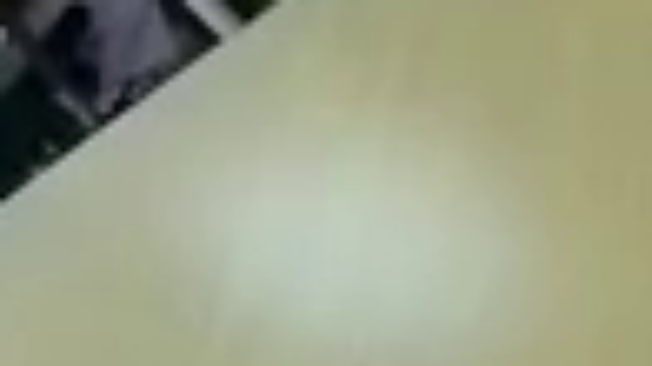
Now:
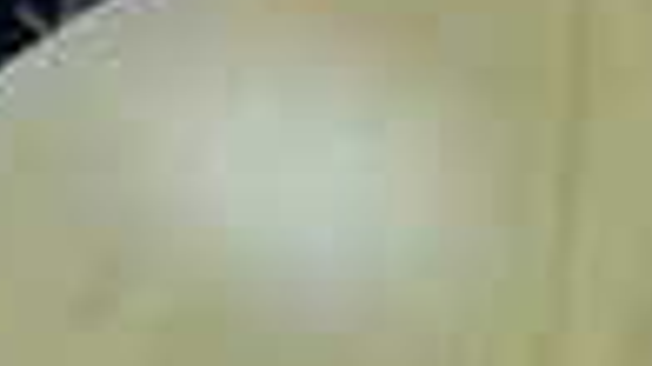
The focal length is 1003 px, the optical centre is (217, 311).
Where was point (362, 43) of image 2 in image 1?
[472, 103]
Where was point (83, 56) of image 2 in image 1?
[170, 122]
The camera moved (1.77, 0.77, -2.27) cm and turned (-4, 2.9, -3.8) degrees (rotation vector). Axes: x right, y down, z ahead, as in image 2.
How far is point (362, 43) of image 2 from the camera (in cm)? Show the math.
Match in image 1: (472, 103)
Lens distortion: too large to triangulate
Estimated depth ~ 28.8 cm
